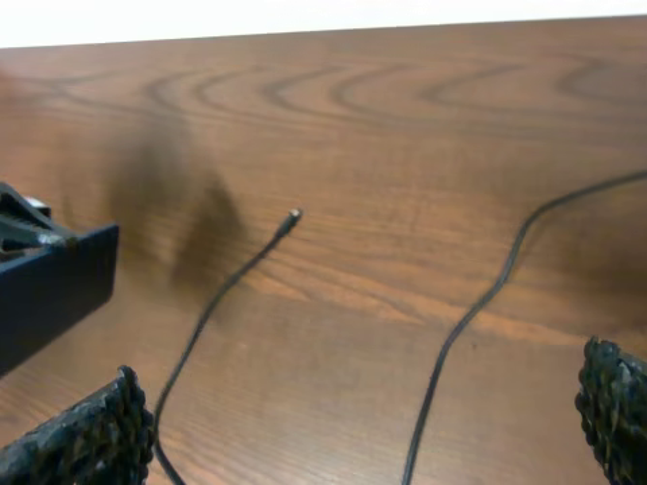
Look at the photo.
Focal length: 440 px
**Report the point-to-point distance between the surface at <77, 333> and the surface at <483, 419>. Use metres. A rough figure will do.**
0.42

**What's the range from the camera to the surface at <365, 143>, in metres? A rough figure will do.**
0.46

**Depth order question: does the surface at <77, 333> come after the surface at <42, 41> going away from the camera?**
no

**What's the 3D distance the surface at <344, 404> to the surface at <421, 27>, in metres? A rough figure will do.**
0.42

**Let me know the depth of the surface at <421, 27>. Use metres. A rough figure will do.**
0.50

